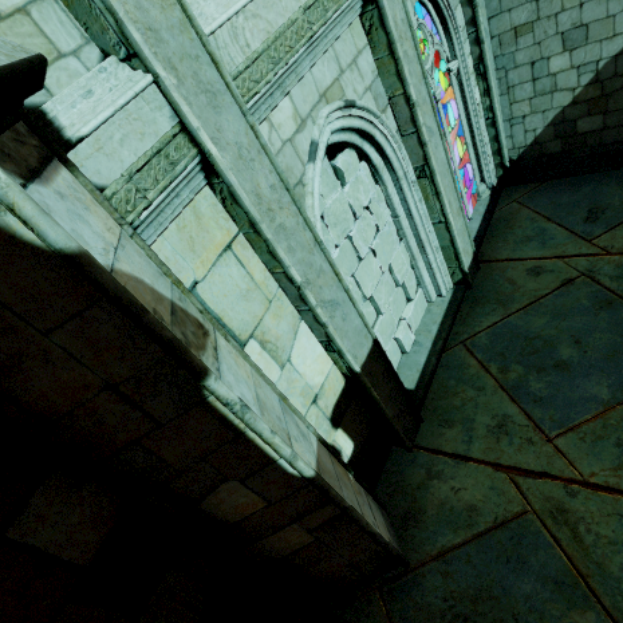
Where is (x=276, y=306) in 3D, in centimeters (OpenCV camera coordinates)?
(-36, -3, 442)

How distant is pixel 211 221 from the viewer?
12.5 feet

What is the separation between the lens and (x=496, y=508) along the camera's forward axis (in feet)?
16.6

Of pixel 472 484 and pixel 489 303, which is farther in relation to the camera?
pixel 489 303

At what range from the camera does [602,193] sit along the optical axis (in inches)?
319

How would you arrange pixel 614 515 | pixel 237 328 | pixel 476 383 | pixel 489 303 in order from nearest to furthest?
pixel 237 328 < pixel 614 515 < pixel 476 383 < pixel 489 303

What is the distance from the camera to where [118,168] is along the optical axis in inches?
118

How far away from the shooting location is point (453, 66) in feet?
26.5

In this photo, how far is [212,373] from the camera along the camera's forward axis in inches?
109

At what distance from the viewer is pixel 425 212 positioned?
23.2 ft

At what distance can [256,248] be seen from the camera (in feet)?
13.6

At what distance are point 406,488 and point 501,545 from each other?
1415 mm

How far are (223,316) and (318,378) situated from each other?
5.11 feet

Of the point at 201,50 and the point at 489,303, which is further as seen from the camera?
the point at 489,303

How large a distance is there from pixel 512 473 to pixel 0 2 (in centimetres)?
642

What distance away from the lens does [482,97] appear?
867 cm

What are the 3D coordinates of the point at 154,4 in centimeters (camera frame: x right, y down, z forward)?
(-103, -200, 310)

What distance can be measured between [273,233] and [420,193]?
3.73m

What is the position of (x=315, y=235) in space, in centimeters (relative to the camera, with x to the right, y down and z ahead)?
(4, -73, 436)

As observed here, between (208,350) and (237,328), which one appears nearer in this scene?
(208,350)

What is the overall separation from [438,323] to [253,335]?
4.42 metres

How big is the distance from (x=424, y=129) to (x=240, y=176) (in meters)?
3.60

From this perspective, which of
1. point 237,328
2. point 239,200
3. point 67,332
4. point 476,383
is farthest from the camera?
point 476,383
